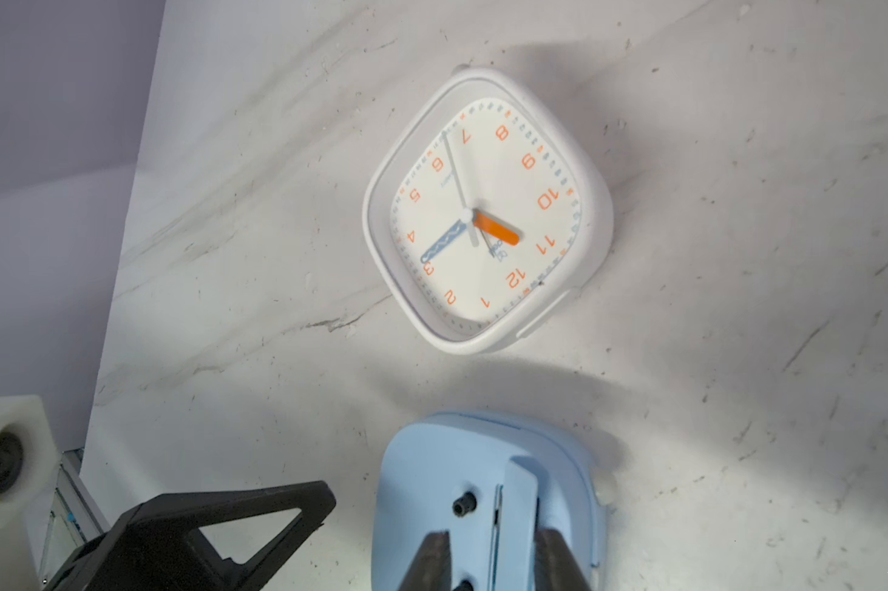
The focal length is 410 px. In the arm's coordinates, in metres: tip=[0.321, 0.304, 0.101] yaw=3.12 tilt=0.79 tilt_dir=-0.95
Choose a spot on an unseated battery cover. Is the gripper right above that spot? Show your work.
Unseated battery cover: pixel (521, 502)
Spot straight below the gripper: (563, 504)
Gap right in the picture ≈ -0.015 m
Gap up in the picture ≈ -0.001 m
Picture right, in the arm's axes = (cos(yaw), sin(yaw)) = (cos(3.12), sin(3.12)) = (-1.000, 0.022)
Picture up, in the arm's axes = (-sin(yaw), cos(yaw)) = (-0.022, -1.000)
Move = gap right × picture right + gap up × picture up = -0.015 × (-1.000, 0.022) + (-0.001) × (-0.022, -1.000) = (0.015, 0.001) m
Target = tip + move = (0.321, 0.304) + (0.015, 0.001) = (0.336, 0.305) m
Length of the move = √(0.015² + 0.001²) = 0.015 m
Lined up (within 0.02 m)? 0.015 < 0.02, so yes
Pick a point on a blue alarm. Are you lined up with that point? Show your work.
Blue alarm: pixel (418, 464)
Spot straight below the gripper: (563, 504)
Gap right in the picture ≈ -0.061 m
Gap up in the picture ≈ 0.007 m
Picture right, in the arm's axes = (cos(yaw), sin(yaw)) = (cos(3.12), sin(3.12)) = (-1.000, 0.022)
Picture up, in the arm's axes = (-sin(yaw), cos(yaw)) = (-0.022, -1.000)
Move = gap right × picture right + gap up × picture up = -0.061 × (-1.000, 0.022) + 0.007 × (-0.022, -1.000) = (0.061, -0.008) m
Target = tip + move = (0.321, 0.304) + (0.061, -0.008) = (0.382, 0.296) m
Length of the move = √(0.061² + (-0.008)²) = 0.062 m
Lined up (within 0.02 m)? 0.062 ≥ 0.02, so no
